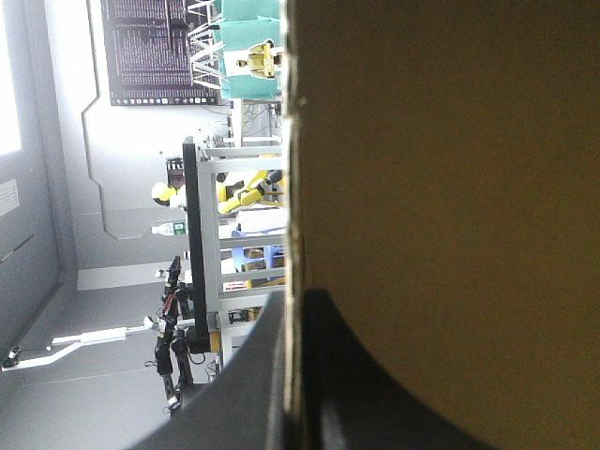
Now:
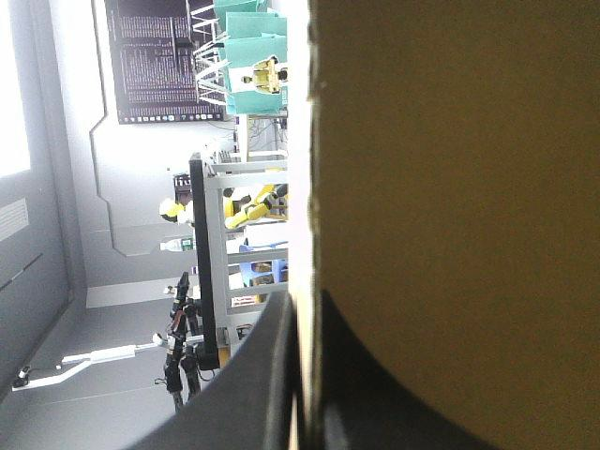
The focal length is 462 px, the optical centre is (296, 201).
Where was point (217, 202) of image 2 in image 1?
[210, 186]
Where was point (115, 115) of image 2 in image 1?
[108, 97]
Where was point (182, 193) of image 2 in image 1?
[174, 177]
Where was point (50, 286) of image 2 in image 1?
[40, 268]
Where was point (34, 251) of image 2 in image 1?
[24, 233]
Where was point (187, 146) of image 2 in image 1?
[180, 130]
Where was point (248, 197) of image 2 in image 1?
[242, 182]
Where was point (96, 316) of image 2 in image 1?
[86, 298]
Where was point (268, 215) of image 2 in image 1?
[261, 201]
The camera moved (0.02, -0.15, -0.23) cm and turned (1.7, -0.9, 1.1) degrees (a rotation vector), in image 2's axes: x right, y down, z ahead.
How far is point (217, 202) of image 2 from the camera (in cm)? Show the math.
In image 1: (210, 186)
Lens distortion: small
Corrected for the turn = (210, 186) rotated by (-1.7, 0.9, -1.1) degrees = (217, 201)
Disparity in y = 201 - 202 = -1 px, too small to triangulate
Estimated depth ≈ 196.3 cm
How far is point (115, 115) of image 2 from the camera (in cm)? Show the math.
In image 1: (108, 97)
Lens distortion: small
Corrected for the turn = (108, 97) rotated by (-1.7, 0.9, -1.1) degrees = (116, 115)
Disparity in x = 116 - 115 = 1 px, too small to triangulate
Estimated depth ≈ 580.6 cm
